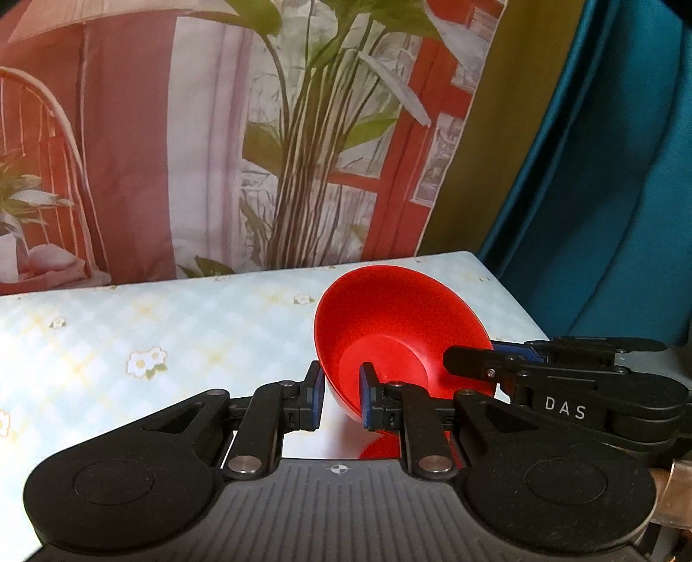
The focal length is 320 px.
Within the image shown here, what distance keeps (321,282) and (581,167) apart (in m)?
0.457

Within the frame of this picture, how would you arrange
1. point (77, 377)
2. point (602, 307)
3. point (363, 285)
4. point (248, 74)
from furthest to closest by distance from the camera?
point (602, 307)
point (248, 74)
point (77, 377)
point (363, 285)

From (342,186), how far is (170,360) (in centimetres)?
30.4

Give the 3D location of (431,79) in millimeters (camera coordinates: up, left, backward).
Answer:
(273, -120, -341)

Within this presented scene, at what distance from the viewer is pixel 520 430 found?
7.0cm

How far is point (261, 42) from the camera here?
26.2 centimetres

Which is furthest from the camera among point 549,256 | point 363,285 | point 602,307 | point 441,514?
point 549,256

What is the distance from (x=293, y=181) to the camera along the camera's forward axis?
397 millimetres

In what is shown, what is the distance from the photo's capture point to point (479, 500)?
0.045 m

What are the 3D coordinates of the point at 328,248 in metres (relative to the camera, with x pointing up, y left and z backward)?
(0.063, 0.016, -0.486)

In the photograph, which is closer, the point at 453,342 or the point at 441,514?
the point at 441,514

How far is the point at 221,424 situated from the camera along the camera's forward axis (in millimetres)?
82

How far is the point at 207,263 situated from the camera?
448mm

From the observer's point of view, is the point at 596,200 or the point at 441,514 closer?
the point at 441,514

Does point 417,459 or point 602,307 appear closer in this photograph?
point 417,459

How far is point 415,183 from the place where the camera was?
45.7 cm

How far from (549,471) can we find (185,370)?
0.306 meters

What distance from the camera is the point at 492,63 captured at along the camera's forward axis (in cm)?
35.1

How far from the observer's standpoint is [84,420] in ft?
0.683

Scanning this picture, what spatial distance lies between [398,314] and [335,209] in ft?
0.858

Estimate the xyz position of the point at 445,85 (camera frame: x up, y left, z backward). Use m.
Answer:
(0.274, -0.142, -0.351)

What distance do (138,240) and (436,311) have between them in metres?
0.395

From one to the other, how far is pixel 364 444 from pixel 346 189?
0.318 metres
